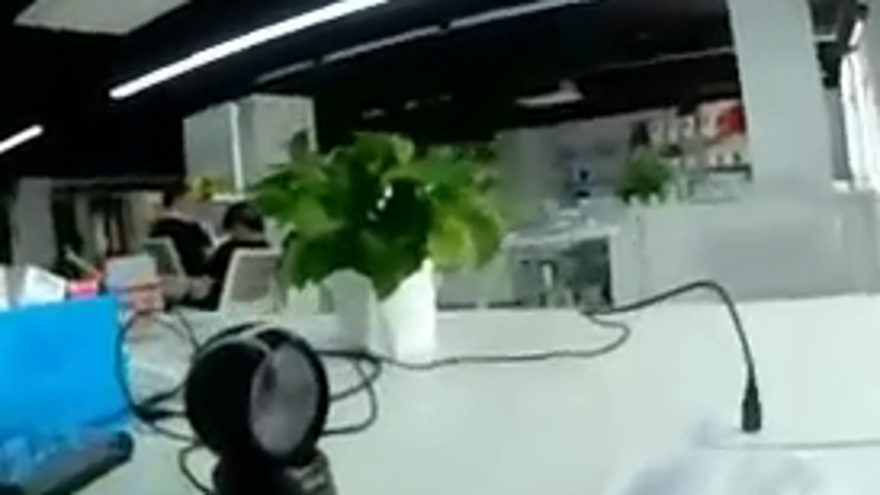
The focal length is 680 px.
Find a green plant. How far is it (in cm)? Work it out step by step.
Position in the image: (374, 207)
Edges: (288, 234), (492, 191)
Size in the image = √((492 - 288)² + (234 - 191)²) = 208 px
Real size ≈ 27.9 cm
Depth = focal length × real size / size in the image = 680 × 27.9 / 208 = 91.2 cm
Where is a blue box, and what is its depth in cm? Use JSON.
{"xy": [14, 387], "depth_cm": 55.0}
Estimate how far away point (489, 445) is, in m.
0.540
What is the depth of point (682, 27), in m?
5.360
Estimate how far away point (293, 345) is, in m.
0.421
